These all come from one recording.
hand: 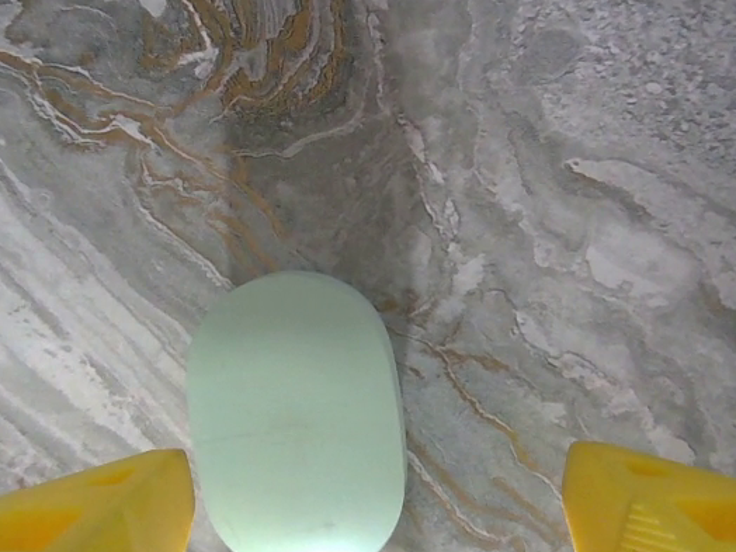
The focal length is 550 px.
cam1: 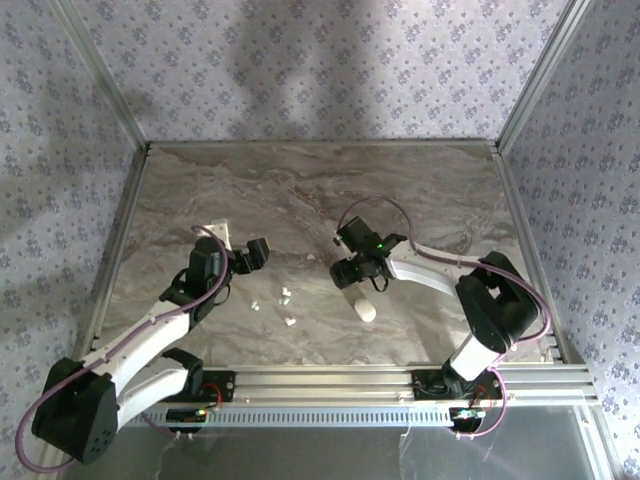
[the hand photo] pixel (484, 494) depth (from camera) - 126 mm
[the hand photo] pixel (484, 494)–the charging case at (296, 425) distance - 53 mm
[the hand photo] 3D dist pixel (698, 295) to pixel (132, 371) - 131 mm
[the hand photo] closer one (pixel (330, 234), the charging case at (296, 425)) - The charging case at (296, 425)
